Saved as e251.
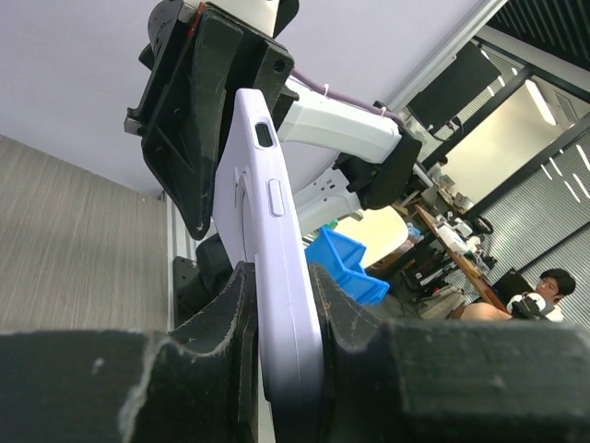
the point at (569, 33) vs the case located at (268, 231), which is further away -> The point at (569, 33) is further away.
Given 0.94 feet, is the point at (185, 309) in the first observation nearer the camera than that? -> no
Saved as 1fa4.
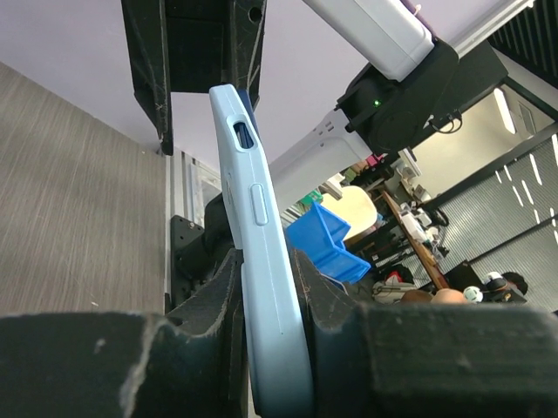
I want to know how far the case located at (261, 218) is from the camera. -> The depth is 0.3 feet.
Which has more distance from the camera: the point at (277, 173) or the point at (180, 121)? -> I'd go with the point at (180, 121).
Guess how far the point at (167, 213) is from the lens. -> Around 2.0 feet.
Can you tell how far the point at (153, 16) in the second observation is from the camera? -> Looks like 0.6 feet.
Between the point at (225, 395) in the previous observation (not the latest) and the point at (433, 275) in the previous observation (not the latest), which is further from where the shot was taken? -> That's the point at (433, 275) in the previous observation (not the latest).
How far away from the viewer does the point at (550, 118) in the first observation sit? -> 13.4 feet, roughly.
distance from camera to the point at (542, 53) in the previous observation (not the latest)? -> Roughly 13.7 feet from the viewpoint.
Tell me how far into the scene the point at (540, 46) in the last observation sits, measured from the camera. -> The depth is 11.4 feet.
